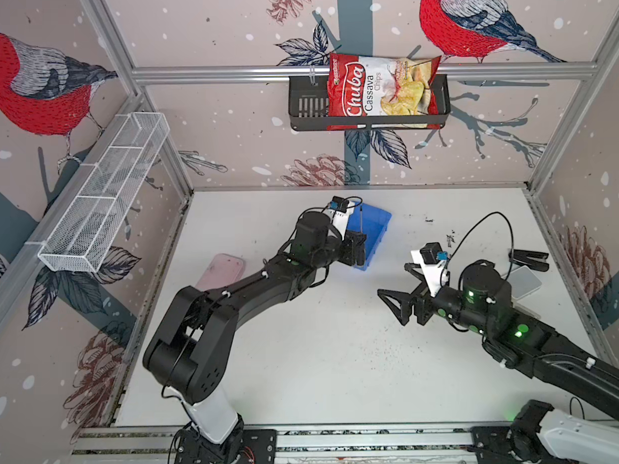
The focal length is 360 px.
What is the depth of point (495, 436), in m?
0.756
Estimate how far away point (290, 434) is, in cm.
78.0
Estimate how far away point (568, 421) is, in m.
0.615
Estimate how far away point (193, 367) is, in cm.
46.4
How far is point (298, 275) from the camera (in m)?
0.663
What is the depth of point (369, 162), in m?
1.210
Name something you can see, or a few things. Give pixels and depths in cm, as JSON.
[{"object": "black stapler", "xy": [532, 260], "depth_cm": 101.9}]
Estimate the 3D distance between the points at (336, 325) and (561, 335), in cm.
51.6
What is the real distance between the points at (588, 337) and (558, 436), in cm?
40.6
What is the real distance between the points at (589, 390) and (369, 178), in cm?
88.7
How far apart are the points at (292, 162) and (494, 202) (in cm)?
68.3
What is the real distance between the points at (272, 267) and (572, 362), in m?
0.485
